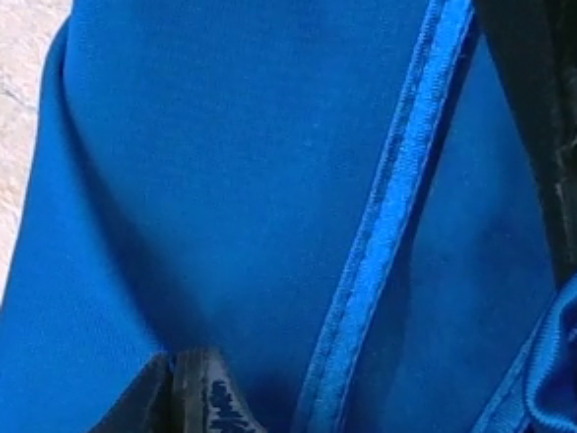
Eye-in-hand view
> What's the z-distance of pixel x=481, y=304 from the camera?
about 151 mm
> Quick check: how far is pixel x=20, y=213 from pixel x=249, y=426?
about 100 mm
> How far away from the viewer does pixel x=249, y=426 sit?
about 110 mm
